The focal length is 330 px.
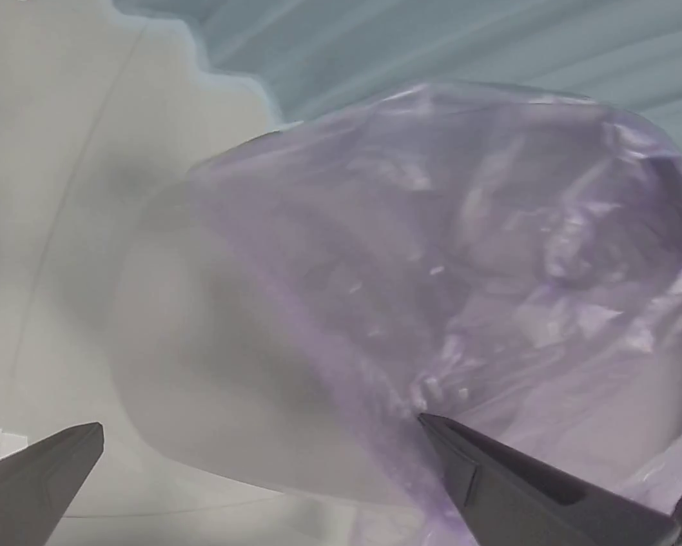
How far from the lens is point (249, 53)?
1.760ft

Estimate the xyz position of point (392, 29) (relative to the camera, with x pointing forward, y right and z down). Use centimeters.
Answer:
(54.9, 11.8, -44.8)

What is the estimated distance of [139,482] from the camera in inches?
12.64

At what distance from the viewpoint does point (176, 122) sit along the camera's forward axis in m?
0.475

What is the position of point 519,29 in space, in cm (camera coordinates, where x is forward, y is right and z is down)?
(56.4, 38.7, -47.2)

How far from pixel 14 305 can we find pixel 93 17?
0.475 m

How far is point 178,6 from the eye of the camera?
0.456 m

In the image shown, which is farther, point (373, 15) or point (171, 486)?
point (373, 15)

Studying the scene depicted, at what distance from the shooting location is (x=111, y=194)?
0.359 m

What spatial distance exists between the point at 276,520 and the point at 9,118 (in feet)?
2.410

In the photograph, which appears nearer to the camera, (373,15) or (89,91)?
(89,91)

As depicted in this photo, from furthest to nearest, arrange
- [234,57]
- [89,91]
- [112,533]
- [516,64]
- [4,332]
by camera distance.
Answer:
[516,64], [234,57], [89,91], [112,533], [4,332]

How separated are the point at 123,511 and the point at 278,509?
0.959 feet

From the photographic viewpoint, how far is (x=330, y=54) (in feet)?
1.992

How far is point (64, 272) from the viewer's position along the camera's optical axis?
0.961ft

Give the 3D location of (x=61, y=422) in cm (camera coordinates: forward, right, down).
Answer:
(26.0, -29.1, 17.1)

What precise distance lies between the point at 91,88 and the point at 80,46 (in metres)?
0.082

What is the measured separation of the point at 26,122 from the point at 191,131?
27.2 centimetres

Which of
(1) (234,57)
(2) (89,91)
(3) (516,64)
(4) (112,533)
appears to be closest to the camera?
(4) (112,533)

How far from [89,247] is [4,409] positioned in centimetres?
21.2

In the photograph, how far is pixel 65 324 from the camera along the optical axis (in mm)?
286

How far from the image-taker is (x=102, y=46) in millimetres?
362

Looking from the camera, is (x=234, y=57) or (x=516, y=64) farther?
(x=516, y=64)
